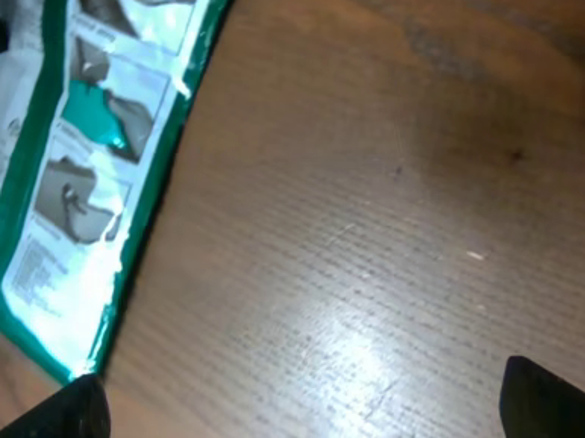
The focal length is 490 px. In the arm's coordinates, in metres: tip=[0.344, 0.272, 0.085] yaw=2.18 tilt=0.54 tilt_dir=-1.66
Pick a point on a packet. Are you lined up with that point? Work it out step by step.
Packet: pixel (79, 102)
Going straight down, the gripper lands at: (400, 305)
Offset right in the picture ≈ -0.135 m
Offset up in the picture ≈ 0.078 m
Picture right, in the arm's axes = (cos(yaw), sin(yaw)) = (cos(2.18), sin(2.18)) = (-0.572, 0.820)
Picture up, in the arm's axes = (-sin(yaw), cos(yaw)) = (-0.820, -0.572)
Move = offset right × picture right + offset up × picture up = -0.135 × (-0.572, 0.820) + 0.078 × (-0.820, -0.572) = (0.013, -0.155) m
Target = tip + move = (0.344, 0.272) + (0.013, -0.155) = (0.357, 0.117) m
Length of the move = √(0.013² + (-0.155)²) = 0.156 m
Lined up (within 0.02 m)? 0.156 ≥ 0.02, so no
